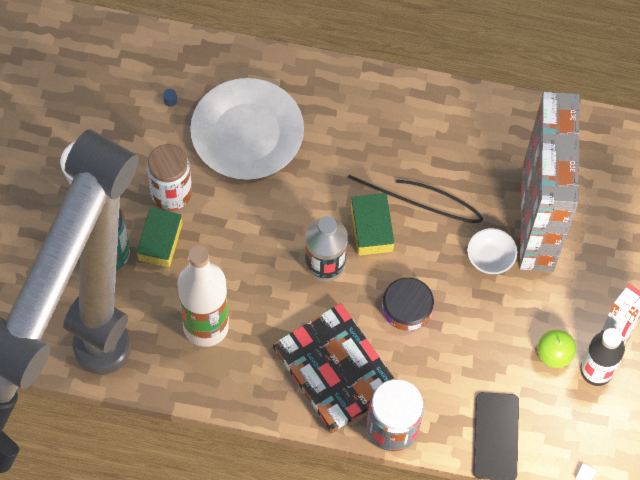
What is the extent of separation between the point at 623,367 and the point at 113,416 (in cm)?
118.8

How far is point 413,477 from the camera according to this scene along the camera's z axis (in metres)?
3.765

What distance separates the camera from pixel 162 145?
3.082 metres

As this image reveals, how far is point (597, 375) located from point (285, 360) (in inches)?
20.05

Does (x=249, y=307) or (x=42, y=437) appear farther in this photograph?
(x=42, y=437)

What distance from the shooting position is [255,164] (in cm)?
320.0

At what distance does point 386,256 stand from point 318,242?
177 millimetres

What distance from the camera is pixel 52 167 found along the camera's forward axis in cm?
319.9

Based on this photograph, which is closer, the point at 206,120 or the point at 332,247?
the point at 332,247

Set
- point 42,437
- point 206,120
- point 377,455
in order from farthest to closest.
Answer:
point 42,437 > point 206,120 > point 377,455

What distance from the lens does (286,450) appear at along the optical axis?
148.90 inches

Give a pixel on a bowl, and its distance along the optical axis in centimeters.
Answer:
[492, 251], 314.9 centimeters

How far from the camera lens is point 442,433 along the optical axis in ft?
9.917

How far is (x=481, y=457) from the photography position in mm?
2999

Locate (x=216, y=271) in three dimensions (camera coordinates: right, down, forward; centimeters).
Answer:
(-16.2, 4.9, 289.5)

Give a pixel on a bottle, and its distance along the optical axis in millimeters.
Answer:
[326,249], 3016 millimeters

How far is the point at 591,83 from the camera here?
413.5cm

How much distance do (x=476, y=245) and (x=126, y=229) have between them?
0.592 meters

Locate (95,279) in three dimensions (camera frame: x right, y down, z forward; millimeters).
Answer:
(-338, 60, 2796)
